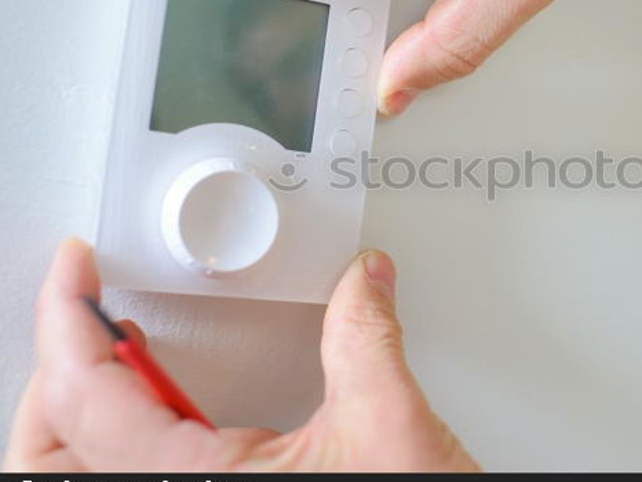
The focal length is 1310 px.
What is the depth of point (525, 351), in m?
0.47
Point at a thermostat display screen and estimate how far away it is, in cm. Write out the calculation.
Location: (240, 61)
Endpoints: (161, 39), (320, 81)
Apparent size = sqrt((320 - 161)^2 + (81 - 39)^2) = 164 px
Physical size ≈ 4.9 cm
Distance = focal length * physical size / apparent size = 1310 * 4.9 / 164 = 39.1 cm
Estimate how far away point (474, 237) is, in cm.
45.8
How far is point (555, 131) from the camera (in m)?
0.47
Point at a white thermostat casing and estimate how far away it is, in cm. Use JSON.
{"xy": [240, 123], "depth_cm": 39.5}
